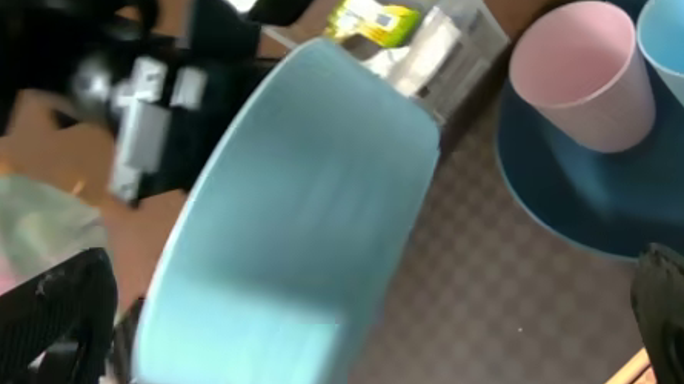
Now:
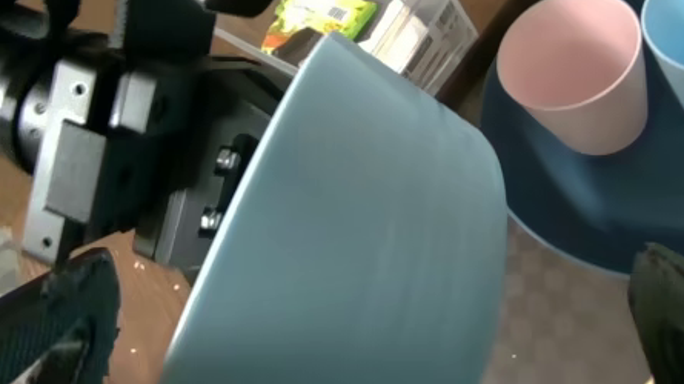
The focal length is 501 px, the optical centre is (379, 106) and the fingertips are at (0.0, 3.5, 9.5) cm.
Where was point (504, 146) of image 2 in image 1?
[520, 142]
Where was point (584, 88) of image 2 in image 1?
[584, 88]
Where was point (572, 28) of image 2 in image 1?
[578, 35]
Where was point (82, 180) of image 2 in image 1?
[152, 143]
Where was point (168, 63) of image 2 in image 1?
[216, 60]
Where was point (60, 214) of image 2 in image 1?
[135, 167]
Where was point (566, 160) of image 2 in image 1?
[578, 156]
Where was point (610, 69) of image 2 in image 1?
[608, 72]
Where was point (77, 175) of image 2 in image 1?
[148, 140]
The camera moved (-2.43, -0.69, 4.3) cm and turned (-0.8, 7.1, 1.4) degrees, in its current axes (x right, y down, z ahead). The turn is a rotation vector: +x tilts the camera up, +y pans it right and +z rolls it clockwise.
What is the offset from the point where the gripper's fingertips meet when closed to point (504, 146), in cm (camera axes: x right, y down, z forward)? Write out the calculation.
Same point in image 1: (520, 142)
Lens distortion: small
Corrected for the turn = (520, 142) rotated by (0.8, -7.1, -1.4) degrees = (456, 131)
Shift in x = 456 - 504 = -48 px
Pixels from centre = 456 - 379 = 77 px
Depth = (focal length * move right - pixels from centre * move ahead) / shift = (501 * (-2.43) - 77 * 4.3) / (-48) = (-1217.43 - 331.1) / (-48) = -1548.53 / (-48) = 32.3 cm
Right of the camera = (x - centre x) * depth / focal length = (504 - 379) * 32.3 / 501 = 8.1 cm
Down from the camera = (y - centre y) * depth / focal length = (146 - 106) * 32.3 / 501 = 2.6 cm
Offset = (right, down, depth) - fingertips = (8.1, 2.6, 32.3) - (0.0, 3.5, 9.5) = (8.1, -0.9, 22.8) cm
Between the fingers? no
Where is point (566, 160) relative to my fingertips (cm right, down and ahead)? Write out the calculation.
Same point in image 1: (578, 156)
Lens distortion: small
Corrected for the turn = (578, 156) rotated by (0.8, -7.1, -1.4) degrees = (510, 143)
Shift in x = 510 - 566 = -56 px
Pixels from centre = 510 - 379 = 131 px
Depth = (focal length * move right - pixels from centre * move ahead) / shift = (501 * (-2.43) - 131 * 4.3) / (-56) = (-1217.43 - 563.3) / (-56) = -1780.73 / (-56) = 31.8 cm
Right of the camera = (x - centre x) * depth / focal length = (566 - 379) * 31.8 / 501 = 11.9 cm
Down from the camera = (y - centre y) * depth / focal length = (160 - 106) * 31.8 / 501 = 3.4 cm
Offset = (right, down, depth) - fingertips = (11.9, 3.4, 31.8) - (0.0, 3.5, 9.5) = (11.9, -0.1, 22.3) cm
Between the fingers? no
